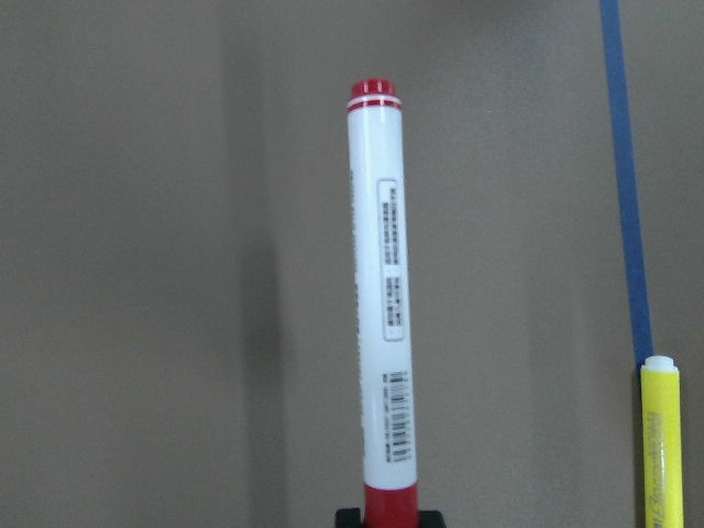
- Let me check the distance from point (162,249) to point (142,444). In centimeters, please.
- Looks like 8.4 centimeters.
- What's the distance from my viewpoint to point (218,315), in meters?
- It's 0.224 meters away.
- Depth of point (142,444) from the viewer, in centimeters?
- 21.8 centimeters or so.
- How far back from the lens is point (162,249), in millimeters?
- It's 223 millimeters away.
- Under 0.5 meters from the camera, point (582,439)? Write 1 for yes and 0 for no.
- 1
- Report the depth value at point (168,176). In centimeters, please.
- That's 22.5 centimeters.
